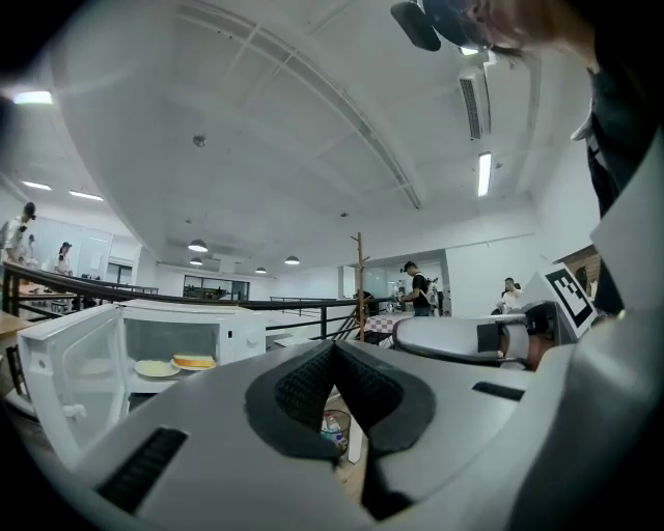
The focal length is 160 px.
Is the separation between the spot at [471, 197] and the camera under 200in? yes
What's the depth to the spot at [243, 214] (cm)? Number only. 408
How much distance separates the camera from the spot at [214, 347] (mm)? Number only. 441
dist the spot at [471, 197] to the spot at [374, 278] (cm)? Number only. 395
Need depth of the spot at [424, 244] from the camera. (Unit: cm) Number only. 372
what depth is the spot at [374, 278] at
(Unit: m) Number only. 5.62
